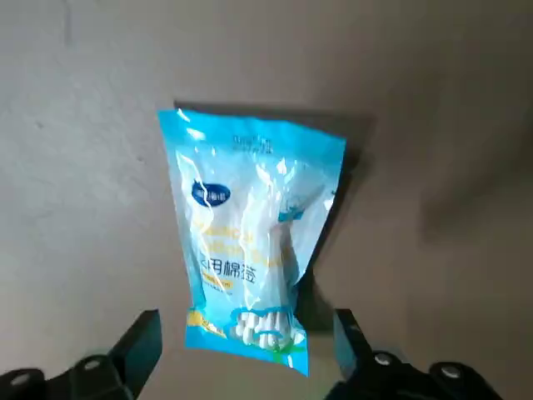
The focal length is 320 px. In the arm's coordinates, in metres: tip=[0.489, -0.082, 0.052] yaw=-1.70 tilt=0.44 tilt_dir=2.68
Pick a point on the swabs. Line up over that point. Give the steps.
Swabs: pixel (251, 232)
Going straight down, the gripper lands at: (262, 265)
Error right in the image ≈ -0.007 m
Error up in the image ≈ 0.019 m
Image right, in the arm's axes = (cos(yaw), sin(yaw)) = (cos(-1.70), sin(-1.70)) = (-0.129, -0.992)
Image up, in the arm's axes = (-sin(yaw), cos(yaw)) = (0.992, -0.129)
Move = error right × image right + error up × image up = -0.007 × (-0.129, -0.992) + 0.019 × (0.992, -0.129) = (0.020, 0.004) m
New position = tip + move = (0.489, -0.082) + (0.020, 0.004) = (0.509, -0.078) m
Length of the move = √(0.020² + 0.004²) = 0.02040 m
Lined up already (within 0.02 m)? 0.02040 ≥ 0.02, so no
